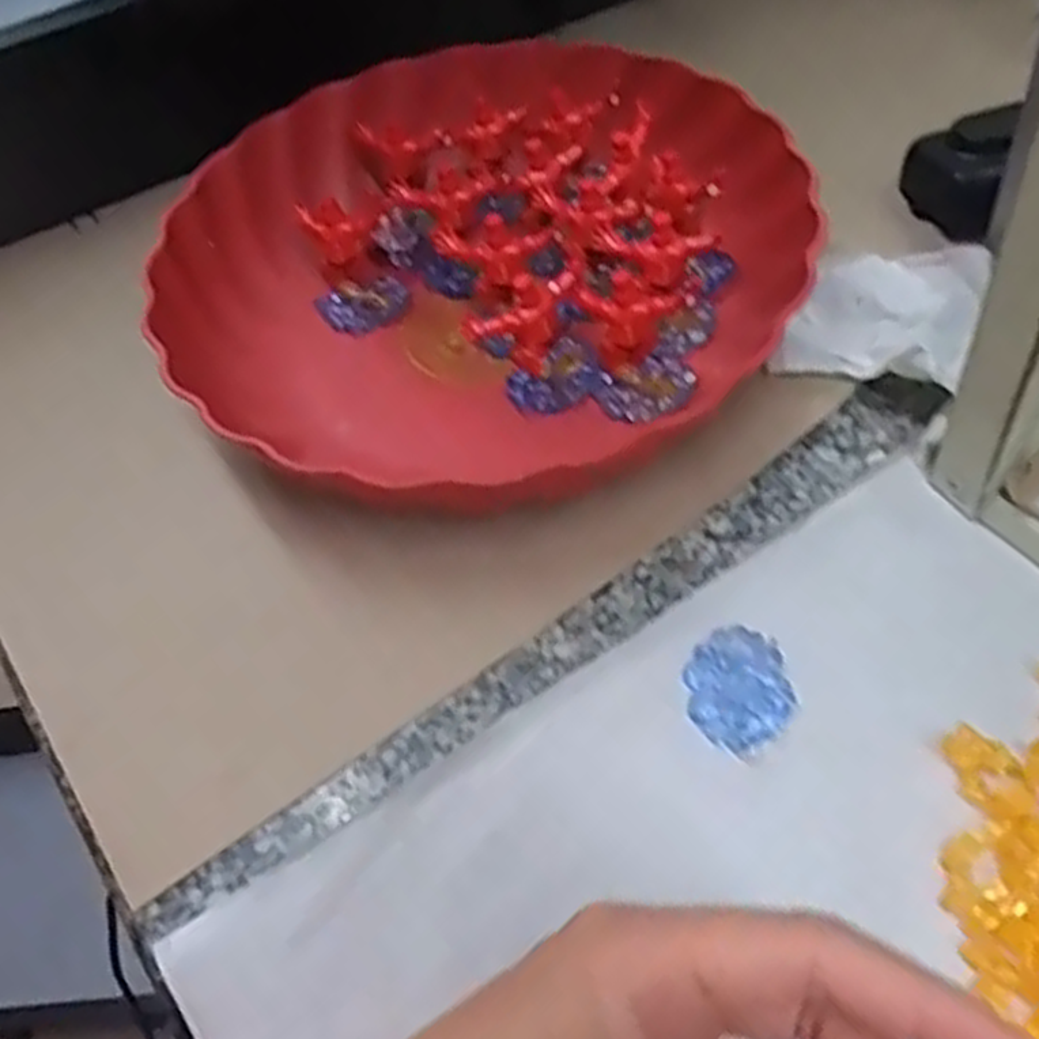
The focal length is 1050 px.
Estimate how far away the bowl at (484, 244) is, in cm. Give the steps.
Edge pixels: (147, 274), (814, 274)
True size ≈ 25.6 cm
Size in pixels = 814 - 147 = 667 px
Distance = focal length × true size / size in pixels = 1050 × 25.6 / 667 = 40.3 cm
